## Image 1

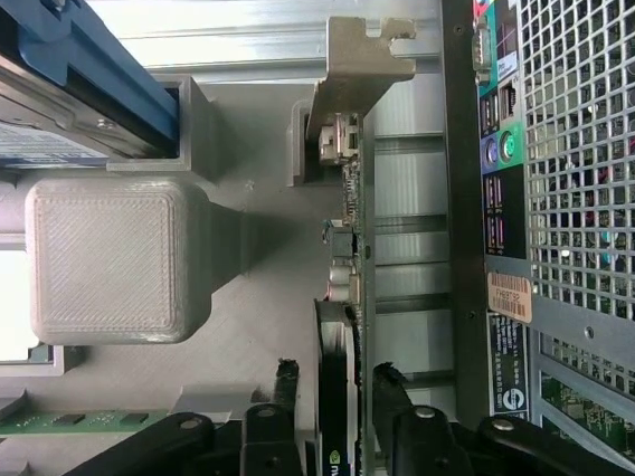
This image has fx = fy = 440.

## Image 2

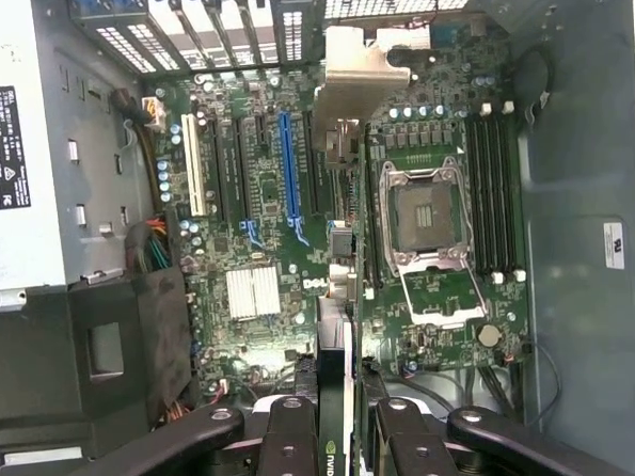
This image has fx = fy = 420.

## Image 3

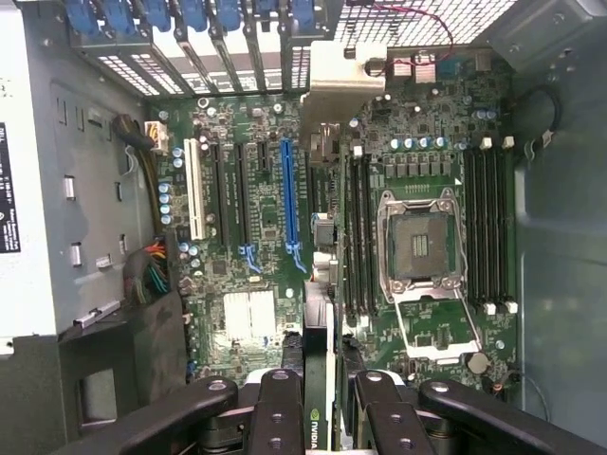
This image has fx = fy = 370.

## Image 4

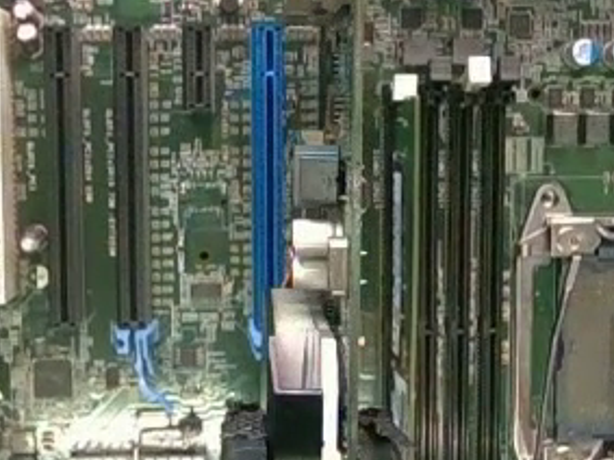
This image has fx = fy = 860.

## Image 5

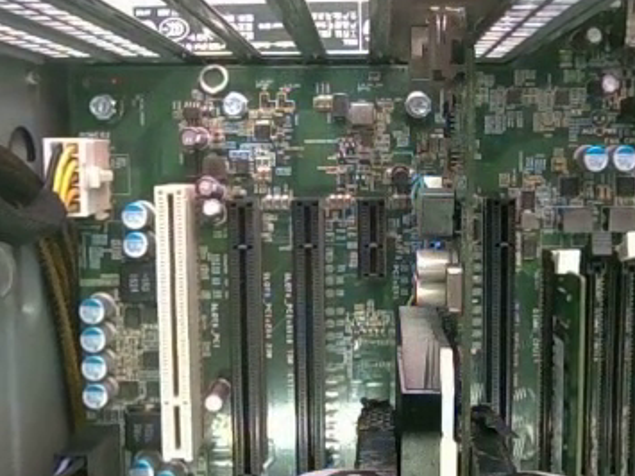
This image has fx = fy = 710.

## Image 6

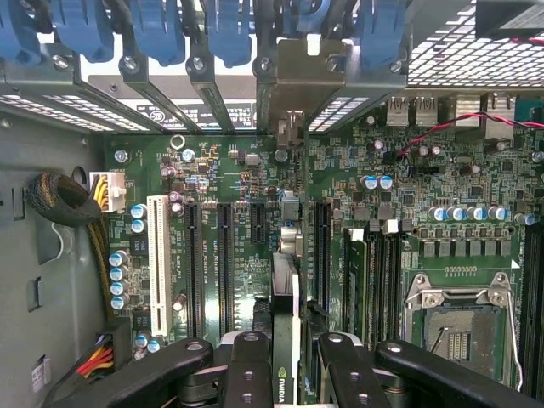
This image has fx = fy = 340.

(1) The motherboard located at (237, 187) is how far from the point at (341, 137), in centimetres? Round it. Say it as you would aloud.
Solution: Seven centimetres
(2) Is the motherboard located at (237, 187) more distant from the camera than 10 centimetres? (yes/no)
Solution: Yes
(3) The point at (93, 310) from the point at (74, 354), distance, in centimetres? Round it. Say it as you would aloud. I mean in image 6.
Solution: Three centimetres
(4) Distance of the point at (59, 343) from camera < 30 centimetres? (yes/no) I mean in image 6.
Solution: Yes
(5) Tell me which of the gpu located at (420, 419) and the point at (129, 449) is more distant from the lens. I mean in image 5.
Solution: The point at (129, 449)
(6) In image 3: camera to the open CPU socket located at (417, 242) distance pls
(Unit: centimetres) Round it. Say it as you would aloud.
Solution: Thirty-four centimetres
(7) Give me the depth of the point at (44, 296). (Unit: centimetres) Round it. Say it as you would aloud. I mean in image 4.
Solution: Twenty-six centimetres
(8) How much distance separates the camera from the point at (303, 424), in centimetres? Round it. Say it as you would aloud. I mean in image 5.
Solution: Twenty-four centimetres
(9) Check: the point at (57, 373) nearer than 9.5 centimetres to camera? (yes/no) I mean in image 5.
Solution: No
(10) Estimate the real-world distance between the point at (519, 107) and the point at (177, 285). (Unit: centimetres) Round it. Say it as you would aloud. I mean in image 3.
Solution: Thirty-four centimetres
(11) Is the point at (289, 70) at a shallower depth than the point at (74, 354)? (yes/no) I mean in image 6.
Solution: Yes
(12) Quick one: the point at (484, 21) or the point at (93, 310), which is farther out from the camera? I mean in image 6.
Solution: The point at (93, 310)
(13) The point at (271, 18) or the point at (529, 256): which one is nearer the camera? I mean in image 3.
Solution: The point at (271, 18)
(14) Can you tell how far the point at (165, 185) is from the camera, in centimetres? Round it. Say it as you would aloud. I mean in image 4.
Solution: Twenty-six centimetres
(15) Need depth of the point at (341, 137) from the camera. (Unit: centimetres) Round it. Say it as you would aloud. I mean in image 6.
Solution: Twenty-one centimetres
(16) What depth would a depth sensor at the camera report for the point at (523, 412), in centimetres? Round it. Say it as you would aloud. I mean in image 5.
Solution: Twenty-three centimetres
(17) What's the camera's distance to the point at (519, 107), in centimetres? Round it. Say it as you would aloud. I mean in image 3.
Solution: Thirty-two centimetres
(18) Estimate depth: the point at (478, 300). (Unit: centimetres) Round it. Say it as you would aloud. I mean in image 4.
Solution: Twenty-seven centimetres
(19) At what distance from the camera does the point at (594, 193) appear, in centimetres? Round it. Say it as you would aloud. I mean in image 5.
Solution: Twenty-two centimetres
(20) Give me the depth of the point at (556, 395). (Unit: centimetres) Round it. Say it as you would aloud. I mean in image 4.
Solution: Twenty-eight centimetres
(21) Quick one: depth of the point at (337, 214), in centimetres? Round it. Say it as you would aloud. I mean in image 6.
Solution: Twenty-two centimetres
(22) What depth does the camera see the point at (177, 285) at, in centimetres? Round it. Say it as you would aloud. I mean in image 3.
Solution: Thirty-two centimetres
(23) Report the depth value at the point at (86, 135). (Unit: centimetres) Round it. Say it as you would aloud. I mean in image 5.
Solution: Twenty-three centimetres
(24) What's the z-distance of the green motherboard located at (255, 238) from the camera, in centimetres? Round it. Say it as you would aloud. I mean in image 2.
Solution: Thirty-seven centimetres
